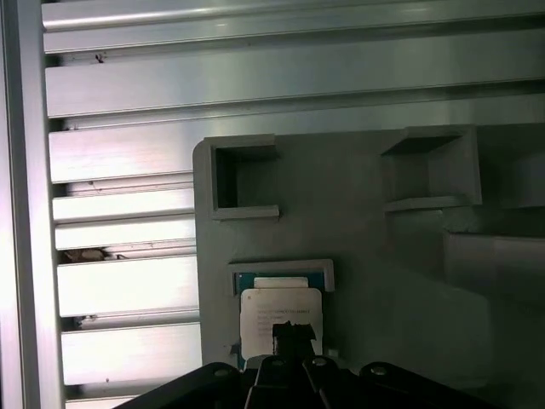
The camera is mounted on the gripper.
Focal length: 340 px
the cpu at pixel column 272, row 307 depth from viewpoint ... 6.9 inches
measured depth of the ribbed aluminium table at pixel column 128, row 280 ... 7.8 inches
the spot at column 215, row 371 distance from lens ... 4.2 inches
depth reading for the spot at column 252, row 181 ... 7.6 inches
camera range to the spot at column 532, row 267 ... 5.1 inches
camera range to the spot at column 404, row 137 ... 6.3 inches
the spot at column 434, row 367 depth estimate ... 7.5 inches
